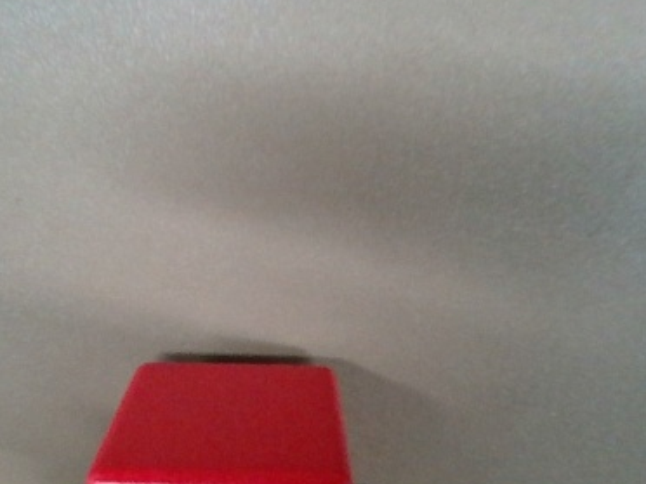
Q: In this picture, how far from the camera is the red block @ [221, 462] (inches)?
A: Around 4.8 inches.
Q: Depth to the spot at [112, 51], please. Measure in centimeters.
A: About 15.3 centimeters from the camera.
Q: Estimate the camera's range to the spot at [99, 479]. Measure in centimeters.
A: Close to 11.6 centimeters.
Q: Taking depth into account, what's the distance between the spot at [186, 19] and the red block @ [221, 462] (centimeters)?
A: roughly 9.6 centimeters
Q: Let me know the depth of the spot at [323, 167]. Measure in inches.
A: That's 6.3 inches.
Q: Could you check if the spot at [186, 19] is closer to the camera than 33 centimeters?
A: Yes.
